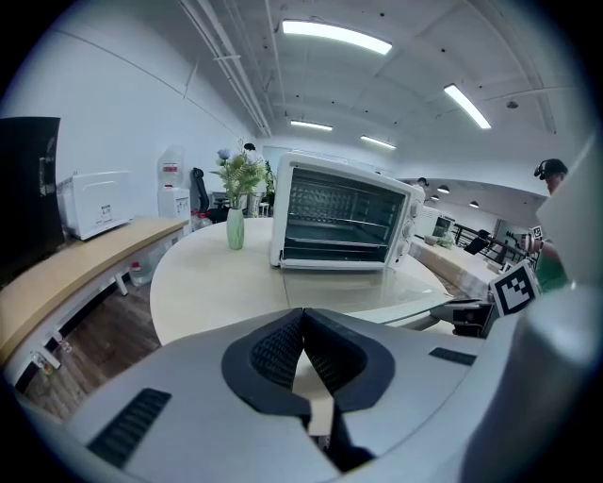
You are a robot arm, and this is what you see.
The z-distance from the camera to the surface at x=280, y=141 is 4764mm.
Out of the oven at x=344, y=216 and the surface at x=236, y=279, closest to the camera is the surface at x=236, y=279.
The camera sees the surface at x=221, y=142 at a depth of 2519mm.
